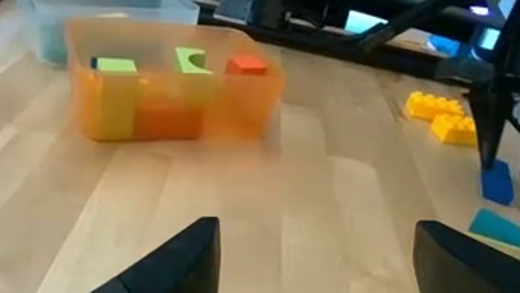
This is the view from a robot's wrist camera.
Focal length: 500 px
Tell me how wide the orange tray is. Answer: About 18 cm
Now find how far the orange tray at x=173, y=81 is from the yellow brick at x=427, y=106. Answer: About 34 cm
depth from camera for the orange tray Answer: About 42 cm
